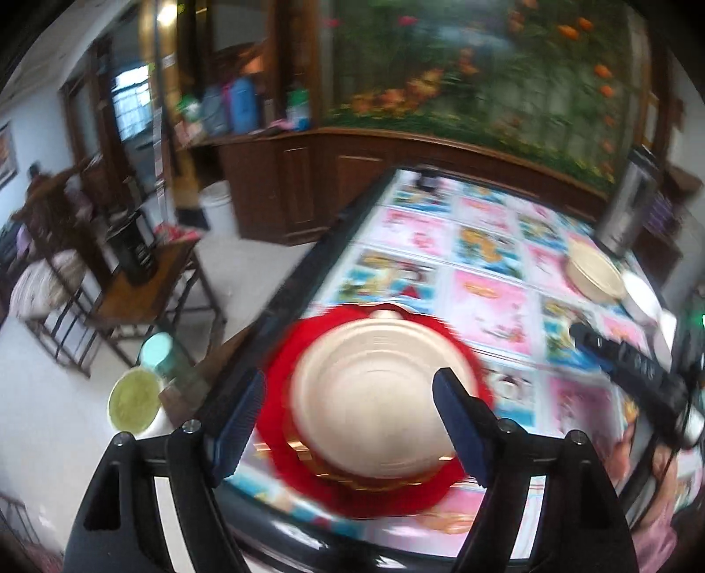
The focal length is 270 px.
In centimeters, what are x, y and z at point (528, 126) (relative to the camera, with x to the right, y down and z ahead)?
(89.2, -85.5, 92.8)

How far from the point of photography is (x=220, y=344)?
1.160 meters

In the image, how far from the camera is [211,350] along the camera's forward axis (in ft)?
3.616

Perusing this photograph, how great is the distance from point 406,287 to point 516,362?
6.77 inches

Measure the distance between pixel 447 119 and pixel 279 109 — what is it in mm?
899

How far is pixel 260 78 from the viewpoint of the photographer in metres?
1.137

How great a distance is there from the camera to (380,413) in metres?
0.189

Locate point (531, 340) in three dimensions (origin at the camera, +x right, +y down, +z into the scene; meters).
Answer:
(0.232, 0.053, 0.287)

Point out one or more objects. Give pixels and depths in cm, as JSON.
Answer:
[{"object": "table", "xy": [494, 304], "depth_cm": 33.2}, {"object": "red plate", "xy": [304, 476], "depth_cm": 16.3}, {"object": "cream bowl", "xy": [379, 397], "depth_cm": 19.9}]

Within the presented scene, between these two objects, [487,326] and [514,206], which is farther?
[514,206]

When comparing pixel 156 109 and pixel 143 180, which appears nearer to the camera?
pixel 156 109

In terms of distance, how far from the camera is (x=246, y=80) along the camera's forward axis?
1.093 meters

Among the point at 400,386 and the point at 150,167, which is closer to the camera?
the point at 400,386

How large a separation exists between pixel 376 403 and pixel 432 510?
0.109 metres

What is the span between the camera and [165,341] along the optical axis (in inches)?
14.19

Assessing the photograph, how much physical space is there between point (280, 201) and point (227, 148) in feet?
1.581

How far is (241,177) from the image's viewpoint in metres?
1.424

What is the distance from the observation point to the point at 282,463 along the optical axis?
0.552 ft
